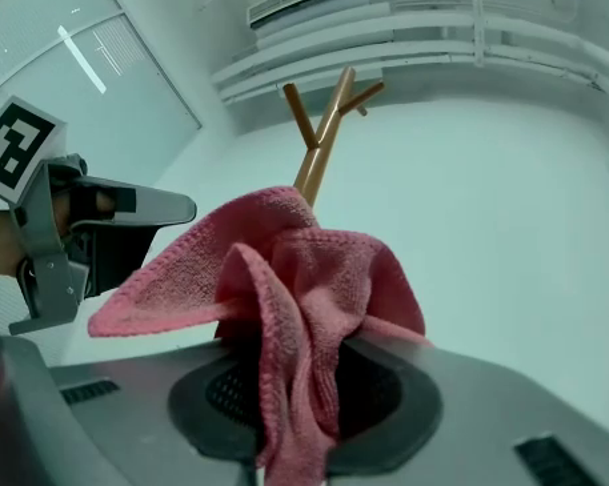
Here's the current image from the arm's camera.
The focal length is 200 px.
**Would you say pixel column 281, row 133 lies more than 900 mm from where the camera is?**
Yep.

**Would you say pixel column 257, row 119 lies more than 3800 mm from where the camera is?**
Nope.

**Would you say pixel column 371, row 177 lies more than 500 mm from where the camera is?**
Yep.

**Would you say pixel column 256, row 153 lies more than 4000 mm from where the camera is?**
Nope.

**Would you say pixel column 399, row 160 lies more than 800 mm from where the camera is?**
Yep.

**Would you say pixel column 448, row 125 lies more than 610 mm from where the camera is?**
Yep.

